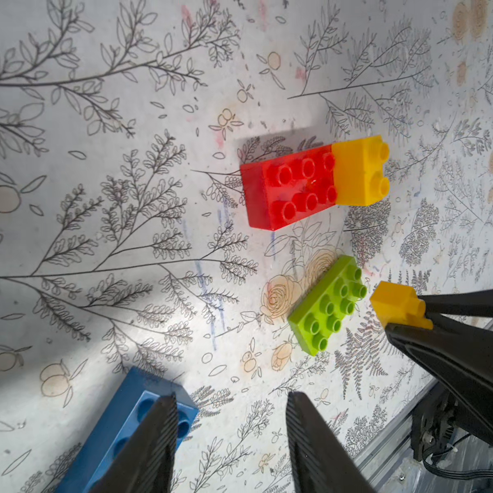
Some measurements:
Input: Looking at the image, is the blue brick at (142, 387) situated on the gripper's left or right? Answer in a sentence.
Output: The lateral correction needed for the blue brick at (142, 387) is to the left.
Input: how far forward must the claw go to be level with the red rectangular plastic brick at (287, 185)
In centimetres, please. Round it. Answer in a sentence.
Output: The gripper's remaining advance to be level with the red rectangular plastic brick at (287, 185) is 7 centimetres.
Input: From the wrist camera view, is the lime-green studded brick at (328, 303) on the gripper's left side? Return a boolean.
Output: false
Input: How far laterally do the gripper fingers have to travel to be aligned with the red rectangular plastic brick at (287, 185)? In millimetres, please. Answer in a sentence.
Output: The side offset from the fingertips to the red rectangular plastic brick at (287, 185) works out to 29 millimetres to the right.
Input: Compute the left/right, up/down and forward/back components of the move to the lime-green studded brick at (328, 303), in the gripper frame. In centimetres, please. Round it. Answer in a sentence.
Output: The gripper should go 6 centimetres to the right, 2 centimetres down and 8 centimetres forward.
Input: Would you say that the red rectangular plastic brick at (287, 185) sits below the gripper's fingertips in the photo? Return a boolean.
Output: False.
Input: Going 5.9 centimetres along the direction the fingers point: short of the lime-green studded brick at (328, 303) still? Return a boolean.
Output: true
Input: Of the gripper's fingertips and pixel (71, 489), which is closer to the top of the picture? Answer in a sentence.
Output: The gripper's fingertips are nearer the top of the picture than pixel (71, 489).
